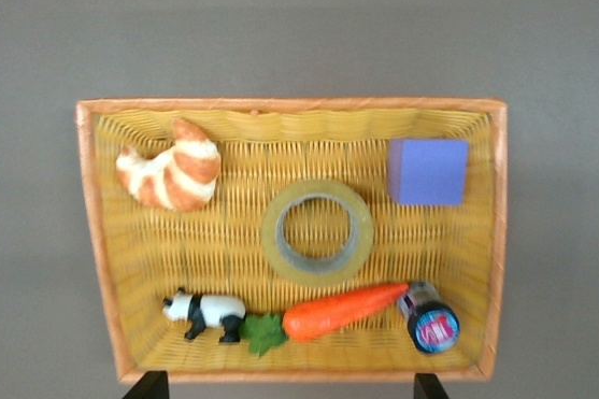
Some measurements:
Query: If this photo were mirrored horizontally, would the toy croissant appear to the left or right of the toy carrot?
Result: right
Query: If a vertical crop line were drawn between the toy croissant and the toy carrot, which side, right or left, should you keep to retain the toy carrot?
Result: right
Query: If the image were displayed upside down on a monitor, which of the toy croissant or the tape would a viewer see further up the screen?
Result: the tape
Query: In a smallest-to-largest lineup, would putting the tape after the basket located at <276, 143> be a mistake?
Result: yes
